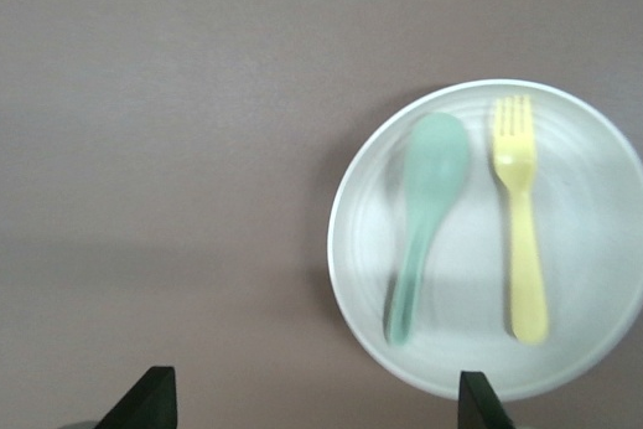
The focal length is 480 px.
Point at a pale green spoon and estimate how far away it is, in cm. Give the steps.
Location: (436, 155)
Edge pixels: (391, 344), (448, 114)
Apparent size = sqrt((448 - 391)^2 + (344 - 114)^2) = 237 px
Real size: about 15.3 cm
Distance = focal length * real size / apparent size = 480 * 15.3 / 237 = 31.0 cm
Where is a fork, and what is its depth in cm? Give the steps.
Location: (513, 148)
Edge pixels: (510, 97), (528, 342)
Apparent size = sqrt((528 - 510)^2 + (342 - 97)^2) = 246 px
Real size: about 16.2 cm
Distance = focal length * real size / apparent size = 480 * 16.2 / 246 = 31.6 cm
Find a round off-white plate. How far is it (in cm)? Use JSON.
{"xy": [596, 211], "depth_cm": 31.2}
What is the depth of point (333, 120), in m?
0.306
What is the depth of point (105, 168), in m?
0.310
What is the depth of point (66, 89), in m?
0.301
